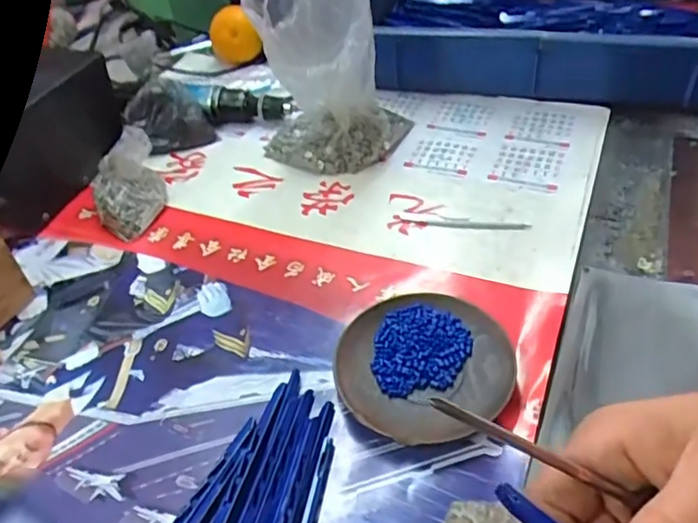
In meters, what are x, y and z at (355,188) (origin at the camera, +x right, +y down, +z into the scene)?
(0.006, -0.069, 0.555)

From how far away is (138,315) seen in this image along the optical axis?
462 mm

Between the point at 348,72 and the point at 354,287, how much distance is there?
0.20 meters

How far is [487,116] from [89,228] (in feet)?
1.36

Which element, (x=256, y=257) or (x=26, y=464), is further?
(x=256, y=257)

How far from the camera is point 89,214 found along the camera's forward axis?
1.834 ft

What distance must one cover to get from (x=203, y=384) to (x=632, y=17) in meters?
0.67

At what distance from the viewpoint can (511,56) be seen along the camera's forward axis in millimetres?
608

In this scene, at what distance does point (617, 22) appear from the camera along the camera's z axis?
730 millimetres

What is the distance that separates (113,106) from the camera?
0.60 metres

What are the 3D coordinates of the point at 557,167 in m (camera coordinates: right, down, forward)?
(0.194, -0.087, 0.548)

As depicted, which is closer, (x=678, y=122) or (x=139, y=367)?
(x=139, y=367)

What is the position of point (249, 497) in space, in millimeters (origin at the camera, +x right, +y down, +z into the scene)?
(-56, 134, 335)

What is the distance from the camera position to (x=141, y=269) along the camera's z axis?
1.642 feet

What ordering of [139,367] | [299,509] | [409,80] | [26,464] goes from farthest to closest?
[409,80]
[139,367]
[26,464]
[299,509]

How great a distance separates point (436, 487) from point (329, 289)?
0.18 m

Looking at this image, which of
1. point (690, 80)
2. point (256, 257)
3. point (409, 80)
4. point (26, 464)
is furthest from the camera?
point (409, 80)

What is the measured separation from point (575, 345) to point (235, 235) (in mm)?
291

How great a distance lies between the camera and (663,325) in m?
0.41

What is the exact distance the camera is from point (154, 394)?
406 mm

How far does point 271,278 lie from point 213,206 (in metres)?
0.12

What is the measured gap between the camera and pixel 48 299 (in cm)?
48.1

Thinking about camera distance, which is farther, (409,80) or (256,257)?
(409,80)
